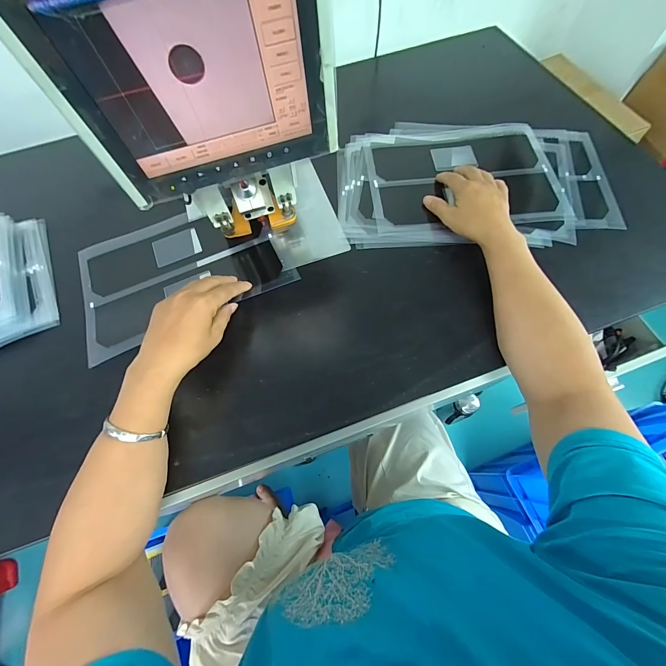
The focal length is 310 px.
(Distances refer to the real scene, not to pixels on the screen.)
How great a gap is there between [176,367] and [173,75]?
252 mm

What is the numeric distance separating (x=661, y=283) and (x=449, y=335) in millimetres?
293

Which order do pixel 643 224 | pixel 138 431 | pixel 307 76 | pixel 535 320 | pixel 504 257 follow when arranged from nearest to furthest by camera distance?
1. pixel 307 76
2. pixel 138 431
3. pixel 535 320
4. pixel 504 257
5. pixel 643 224

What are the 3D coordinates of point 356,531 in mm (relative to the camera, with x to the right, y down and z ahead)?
(35, 290, 452)

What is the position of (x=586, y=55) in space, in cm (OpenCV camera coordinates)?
(90.5, -99.0, 110.6)

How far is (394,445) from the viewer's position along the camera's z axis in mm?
601

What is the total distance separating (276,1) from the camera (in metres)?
0.220

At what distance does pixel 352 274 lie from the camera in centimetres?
43.4

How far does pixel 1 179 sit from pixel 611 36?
1741mm

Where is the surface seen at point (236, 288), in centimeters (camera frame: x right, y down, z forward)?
(-12.0, -5.5, 38.5)

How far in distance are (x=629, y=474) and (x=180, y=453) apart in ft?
1.347

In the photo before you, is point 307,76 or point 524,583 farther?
point 307,76

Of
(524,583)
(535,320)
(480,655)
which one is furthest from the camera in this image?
(535,320)

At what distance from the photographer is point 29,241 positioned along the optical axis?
47.3cm

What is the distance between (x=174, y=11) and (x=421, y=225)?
35.4 centimetres

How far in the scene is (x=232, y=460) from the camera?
0.347 metres

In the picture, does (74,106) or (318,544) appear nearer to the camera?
(74,106)

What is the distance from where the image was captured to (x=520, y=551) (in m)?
0.249

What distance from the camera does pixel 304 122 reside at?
0.299 meters

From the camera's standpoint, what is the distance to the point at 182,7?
0.208 meters

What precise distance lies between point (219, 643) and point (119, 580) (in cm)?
18.0

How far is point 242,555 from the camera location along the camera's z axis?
1.313 ft

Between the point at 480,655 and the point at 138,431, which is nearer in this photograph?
the point at 480,655
